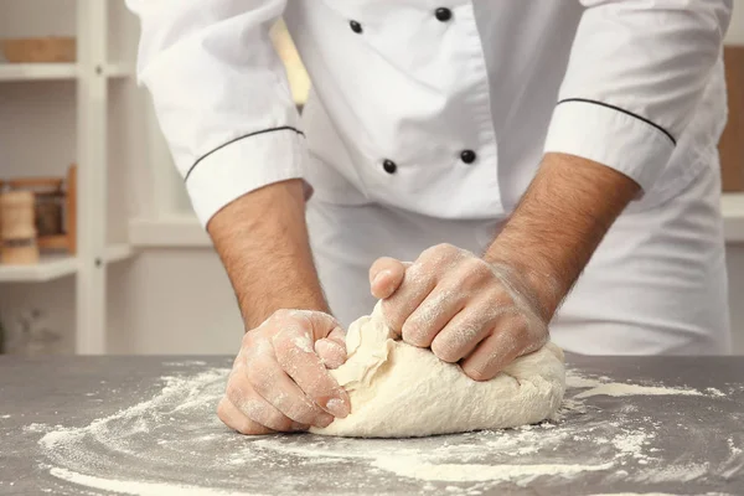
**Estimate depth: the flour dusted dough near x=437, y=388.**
Approx. 1.46 m

